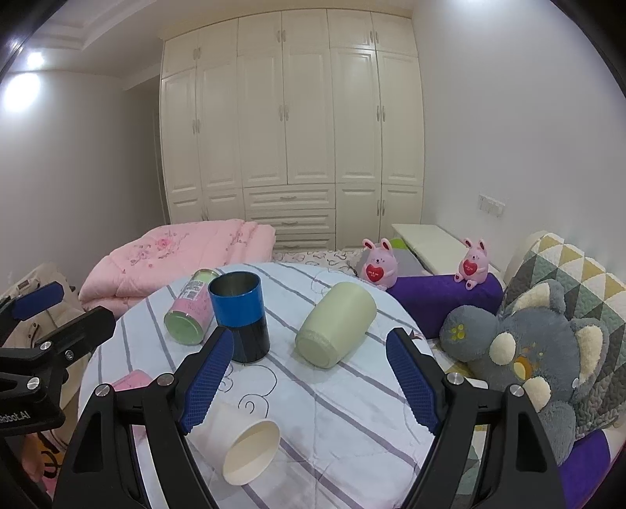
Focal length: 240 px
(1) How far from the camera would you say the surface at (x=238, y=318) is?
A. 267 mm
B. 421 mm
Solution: A.
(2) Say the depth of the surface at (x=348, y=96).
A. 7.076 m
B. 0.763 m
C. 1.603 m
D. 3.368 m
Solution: C.
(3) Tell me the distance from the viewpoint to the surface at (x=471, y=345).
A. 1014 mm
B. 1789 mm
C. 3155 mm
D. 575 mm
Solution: D.
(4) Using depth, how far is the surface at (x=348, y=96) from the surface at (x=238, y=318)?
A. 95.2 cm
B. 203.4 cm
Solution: B.
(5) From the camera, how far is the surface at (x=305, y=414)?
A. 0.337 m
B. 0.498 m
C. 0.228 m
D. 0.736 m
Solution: C.
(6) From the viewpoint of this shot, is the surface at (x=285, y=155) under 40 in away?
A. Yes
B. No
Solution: B.
